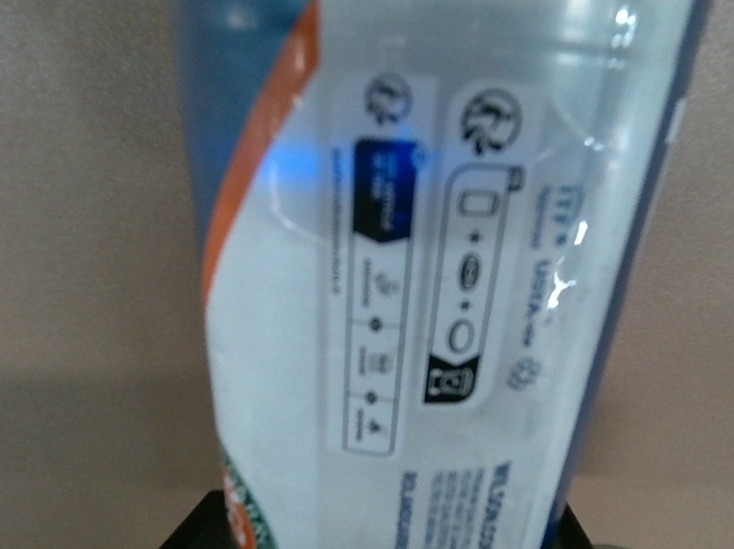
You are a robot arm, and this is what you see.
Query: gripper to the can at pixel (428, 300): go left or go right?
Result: right
